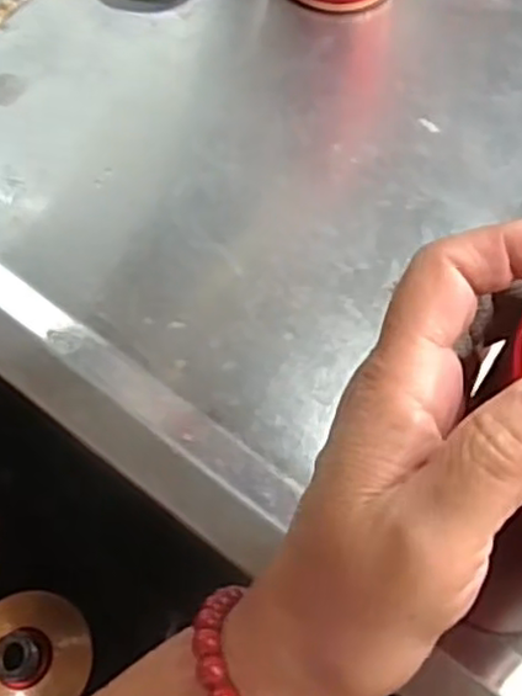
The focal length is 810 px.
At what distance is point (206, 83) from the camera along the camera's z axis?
485 mm

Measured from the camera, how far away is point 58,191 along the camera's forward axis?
443mm

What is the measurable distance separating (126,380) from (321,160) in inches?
6.75

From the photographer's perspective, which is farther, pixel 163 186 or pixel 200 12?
pixel 200 12

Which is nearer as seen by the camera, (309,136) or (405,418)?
(405,418)

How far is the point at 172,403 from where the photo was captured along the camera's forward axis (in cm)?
38.3

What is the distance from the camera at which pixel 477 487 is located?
0.18 m

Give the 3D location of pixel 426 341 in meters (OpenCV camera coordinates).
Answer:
(0.043, -0.002, 0.207)

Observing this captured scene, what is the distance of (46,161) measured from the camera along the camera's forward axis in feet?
1.48

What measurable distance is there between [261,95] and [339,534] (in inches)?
13.77

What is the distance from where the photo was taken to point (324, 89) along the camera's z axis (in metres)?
0.48

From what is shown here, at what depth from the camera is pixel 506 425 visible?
0.18 metres

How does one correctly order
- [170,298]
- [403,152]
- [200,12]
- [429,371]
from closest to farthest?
[429,371] < [170,298] < [403,152] < [200,12]

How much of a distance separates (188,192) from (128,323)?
91 millimetres

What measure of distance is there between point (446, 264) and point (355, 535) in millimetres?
74

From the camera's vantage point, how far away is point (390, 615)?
0.605 feet

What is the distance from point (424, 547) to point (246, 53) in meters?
0.39

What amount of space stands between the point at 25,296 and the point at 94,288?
0.111 feet

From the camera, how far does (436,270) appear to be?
0.690ft

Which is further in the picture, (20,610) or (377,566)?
(20,610)

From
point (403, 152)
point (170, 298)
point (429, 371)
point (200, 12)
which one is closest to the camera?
point (429, 371)

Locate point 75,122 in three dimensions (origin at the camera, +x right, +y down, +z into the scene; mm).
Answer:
(-107, -130, 464)

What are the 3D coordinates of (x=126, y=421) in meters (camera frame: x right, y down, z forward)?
(-0.062, 0.034, 0.378)
